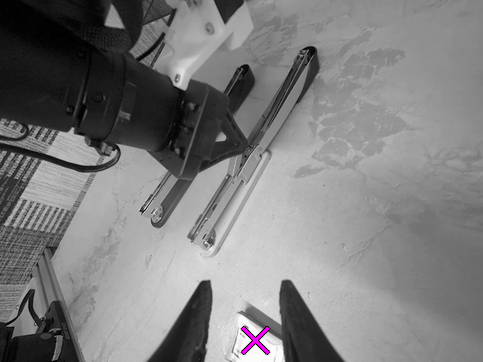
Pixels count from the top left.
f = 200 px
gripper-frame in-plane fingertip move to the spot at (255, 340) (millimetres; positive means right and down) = [11, 127]
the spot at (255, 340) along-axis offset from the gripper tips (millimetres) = 46
